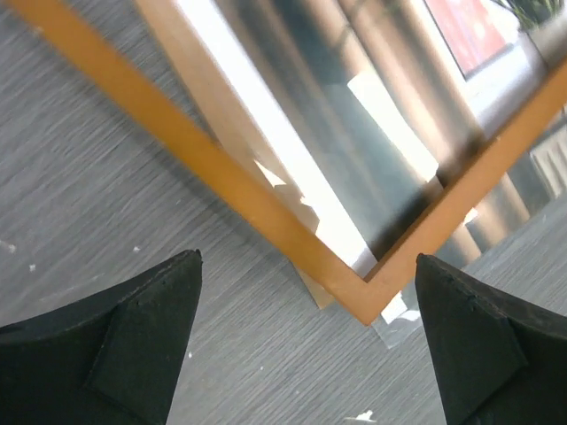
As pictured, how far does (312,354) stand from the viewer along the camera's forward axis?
25.0 centimetres

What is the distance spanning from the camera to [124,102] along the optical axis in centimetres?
20.7

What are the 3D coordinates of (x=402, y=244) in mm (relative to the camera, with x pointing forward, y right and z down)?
(225, 72, 19)

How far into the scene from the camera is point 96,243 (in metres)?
0.227

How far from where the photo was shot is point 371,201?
0.241 meters

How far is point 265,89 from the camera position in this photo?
0.226 meters

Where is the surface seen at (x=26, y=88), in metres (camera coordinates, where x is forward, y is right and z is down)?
(0.215, -0.137, -0.066)

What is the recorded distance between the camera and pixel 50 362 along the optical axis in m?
0.067

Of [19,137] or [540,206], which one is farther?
[540,206]

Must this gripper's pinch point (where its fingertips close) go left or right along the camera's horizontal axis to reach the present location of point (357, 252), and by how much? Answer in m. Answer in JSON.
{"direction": "right", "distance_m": 0.038}

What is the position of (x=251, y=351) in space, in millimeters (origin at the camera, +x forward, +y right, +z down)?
(245, -20, 88)

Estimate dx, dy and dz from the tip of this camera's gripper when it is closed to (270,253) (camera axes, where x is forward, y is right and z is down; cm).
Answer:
(9.1, -1.7, 0.7)

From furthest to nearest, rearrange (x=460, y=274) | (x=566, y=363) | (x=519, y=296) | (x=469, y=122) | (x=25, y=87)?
1. (x=519, y=296)
2. (x=469, y=122)
3. (x=25, y=87)
4. (x=460, y=274)
5. (x=566, y=363)

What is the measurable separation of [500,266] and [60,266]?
0.929ft

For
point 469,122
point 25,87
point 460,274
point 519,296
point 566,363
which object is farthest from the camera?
point 519,296

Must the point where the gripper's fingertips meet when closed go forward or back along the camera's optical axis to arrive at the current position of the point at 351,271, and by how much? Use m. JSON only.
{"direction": "forward", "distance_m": 0.073}

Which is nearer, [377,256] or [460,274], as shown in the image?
[460,274]

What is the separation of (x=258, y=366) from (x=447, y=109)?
8.12 inches

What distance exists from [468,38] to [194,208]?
203 millimetres

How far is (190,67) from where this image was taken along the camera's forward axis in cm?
22.1

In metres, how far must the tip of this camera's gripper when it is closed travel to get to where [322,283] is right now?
0.078

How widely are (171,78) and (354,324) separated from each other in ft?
0.621

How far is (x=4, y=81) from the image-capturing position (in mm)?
214

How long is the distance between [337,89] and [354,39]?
0.032 metres

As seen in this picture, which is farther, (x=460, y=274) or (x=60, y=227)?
(x=60, y=227)

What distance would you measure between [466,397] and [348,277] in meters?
0.127

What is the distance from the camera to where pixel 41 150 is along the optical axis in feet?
0.719
